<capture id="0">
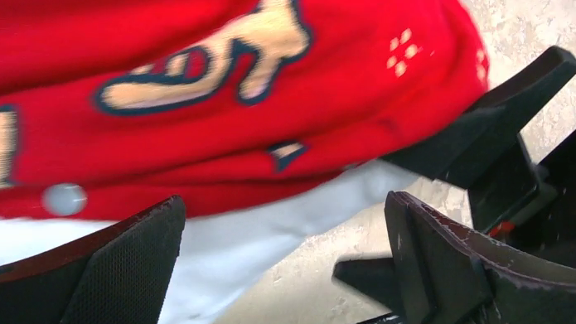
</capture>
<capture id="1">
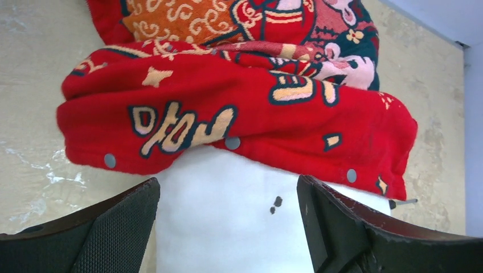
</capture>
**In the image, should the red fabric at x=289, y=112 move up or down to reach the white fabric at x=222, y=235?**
down

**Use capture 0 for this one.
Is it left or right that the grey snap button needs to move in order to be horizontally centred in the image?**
right

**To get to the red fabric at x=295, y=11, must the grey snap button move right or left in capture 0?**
right

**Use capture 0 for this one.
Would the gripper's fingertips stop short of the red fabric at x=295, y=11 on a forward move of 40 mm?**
yes

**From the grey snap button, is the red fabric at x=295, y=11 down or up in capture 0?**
up

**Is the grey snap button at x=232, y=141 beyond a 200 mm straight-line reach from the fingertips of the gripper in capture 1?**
no

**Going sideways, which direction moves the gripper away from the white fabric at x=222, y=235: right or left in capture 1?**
right

